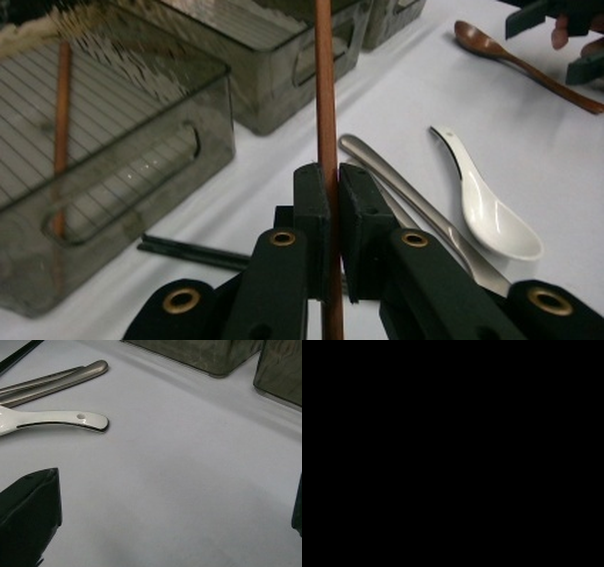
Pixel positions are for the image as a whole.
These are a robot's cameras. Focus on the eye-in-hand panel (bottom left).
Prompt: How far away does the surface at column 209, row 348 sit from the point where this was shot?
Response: 21.5cm

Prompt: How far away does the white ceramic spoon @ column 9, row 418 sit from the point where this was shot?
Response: 19.7cm

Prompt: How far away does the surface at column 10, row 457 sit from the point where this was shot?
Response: 18.6cm

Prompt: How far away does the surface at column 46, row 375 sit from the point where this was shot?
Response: 26.0cm

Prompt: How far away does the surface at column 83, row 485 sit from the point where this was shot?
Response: 16.1cm

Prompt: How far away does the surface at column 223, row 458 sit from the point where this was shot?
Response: 16.5cm

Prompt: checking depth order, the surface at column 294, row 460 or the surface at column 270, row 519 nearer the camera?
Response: the surface at column 270, row 519

